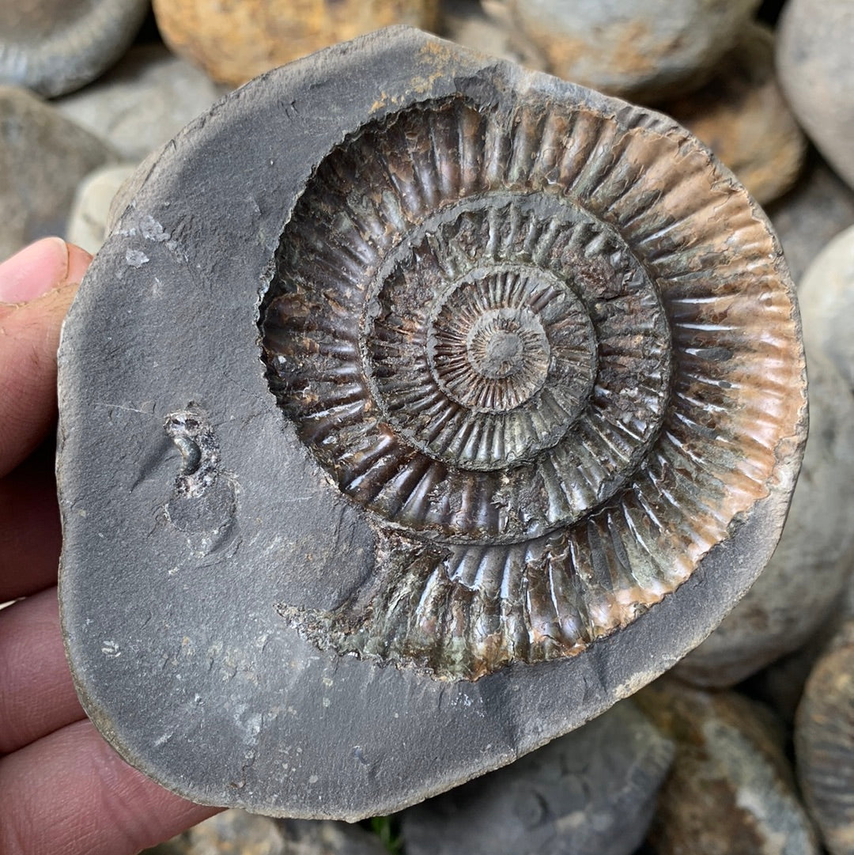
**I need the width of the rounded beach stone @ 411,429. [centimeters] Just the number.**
8.6

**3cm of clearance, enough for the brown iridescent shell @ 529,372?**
no

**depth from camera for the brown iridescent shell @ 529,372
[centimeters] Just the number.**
14.6

